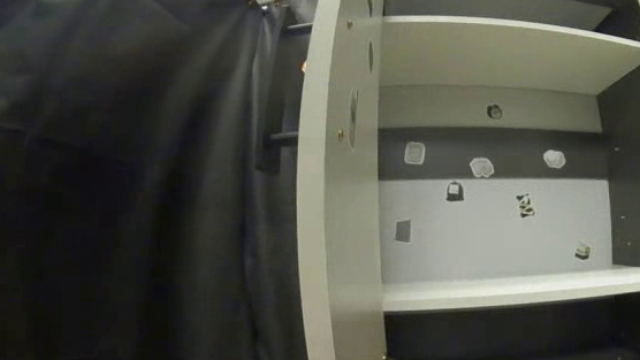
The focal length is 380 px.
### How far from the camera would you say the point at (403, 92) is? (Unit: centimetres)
I'd estimate 70.2 centimetres.

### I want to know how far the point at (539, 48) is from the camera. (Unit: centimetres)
Close to 49.9 centimetres.

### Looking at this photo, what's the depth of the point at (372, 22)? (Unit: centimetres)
About 36.0 centimetres.

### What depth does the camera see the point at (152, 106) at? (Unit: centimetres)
Estimated at 70.6 centimetres.

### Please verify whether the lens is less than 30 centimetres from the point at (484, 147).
no

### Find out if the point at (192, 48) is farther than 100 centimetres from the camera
no

